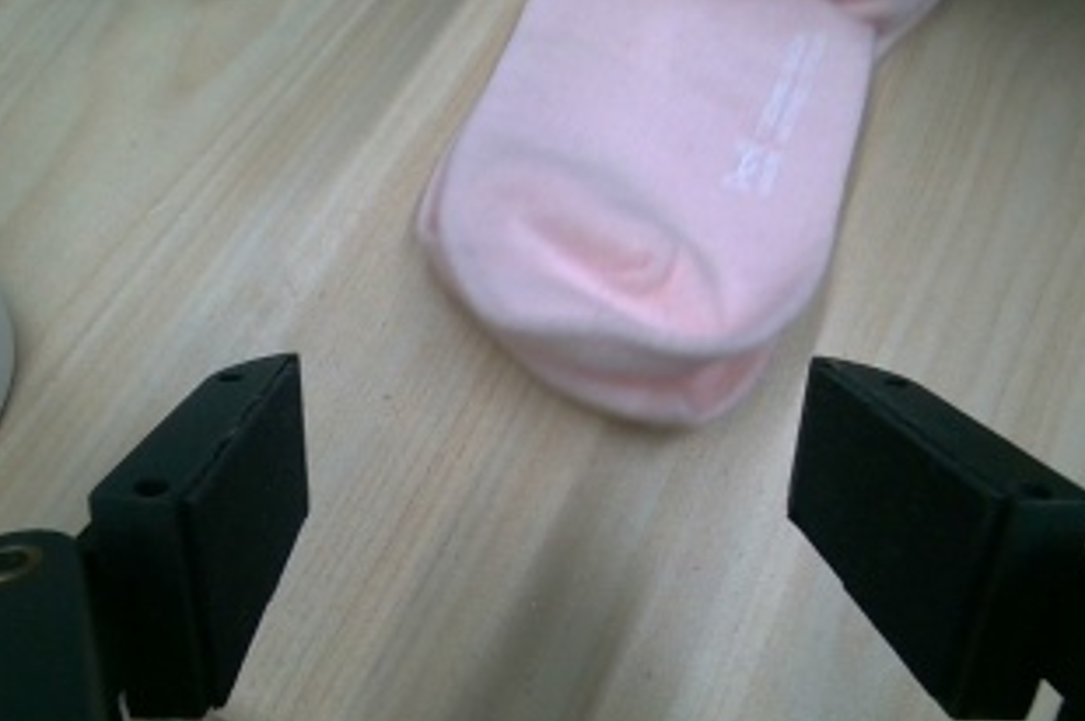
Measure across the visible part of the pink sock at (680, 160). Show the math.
Real span ≈ 8.0 cm
Opposite edges: (491, 82), (834, 224)
Span in pixels = √((834 - 491)² + (224 - 82)²) = 371 px
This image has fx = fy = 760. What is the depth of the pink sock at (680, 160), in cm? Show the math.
Distance from the camera = focal length · real span / span in pixels = 760 · 8.0 / 371 = 16.4 cm
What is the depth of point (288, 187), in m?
0.16
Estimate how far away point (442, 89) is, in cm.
17.4
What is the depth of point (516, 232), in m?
0.15
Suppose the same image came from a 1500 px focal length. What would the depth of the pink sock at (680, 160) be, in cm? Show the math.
Distance from the camera = focal length · real span / span in pixels = 1500 · 8.0 / 371 = 32.3 cm
